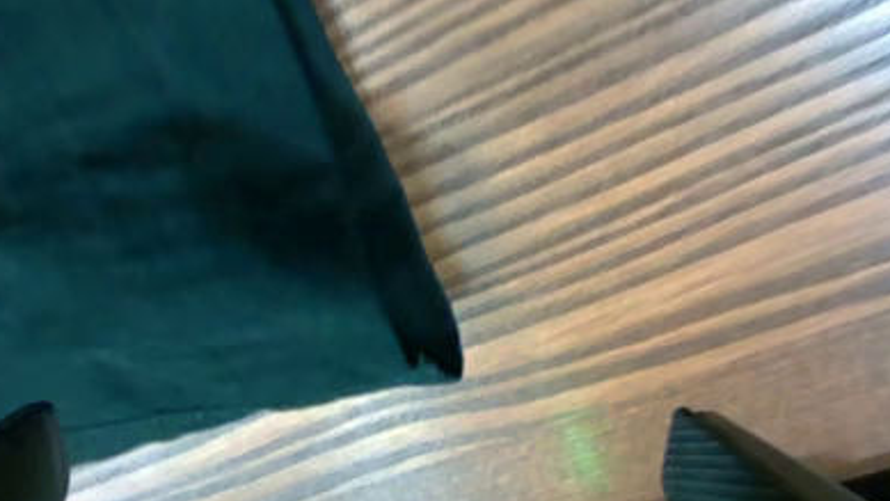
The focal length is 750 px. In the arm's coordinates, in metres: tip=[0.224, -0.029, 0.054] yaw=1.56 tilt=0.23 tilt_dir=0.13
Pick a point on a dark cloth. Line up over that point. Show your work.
Dark cloth: at (30, 186)
Spot straight below the gripper: (373, 143)
Error right in the image ≈ -0.071 m
Error up in the image ≈ -0.011 m
Image right, in the arm's axes = (cos(yaw), sin(yaw)) = (cos(1.56), sin(1.56)) = (0.011, 1.000)
Image up, in the arm's axes = (-sin(yaw), cos(yaw)) = (-1.000, 0.011)
Move = error right × image right + error up × image up = -0.071 × (0.011, 1.000) + (-0.011) × (-1.000, 0.011) = (0.010, -0.071) m
New position = tip + move = (0.224, -0.029) + (0.010, -0.071) = (0.234, -0.100) m
Distance to move = √(0.010² + (-0.071)²) = 0.072 m
Lined up before moving (within 0.02 m)? 0.072 ≥ 0.02, so no
